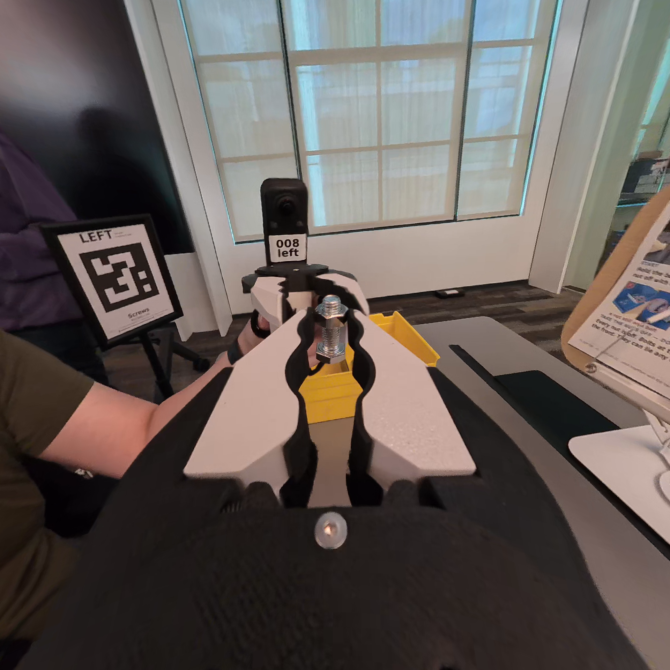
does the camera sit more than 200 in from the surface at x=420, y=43 No
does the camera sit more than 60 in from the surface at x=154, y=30 Yes
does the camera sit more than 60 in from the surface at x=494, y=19 Yes
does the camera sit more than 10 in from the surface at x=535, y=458 Yes
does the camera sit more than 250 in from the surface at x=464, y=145 No
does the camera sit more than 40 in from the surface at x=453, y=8 Yes
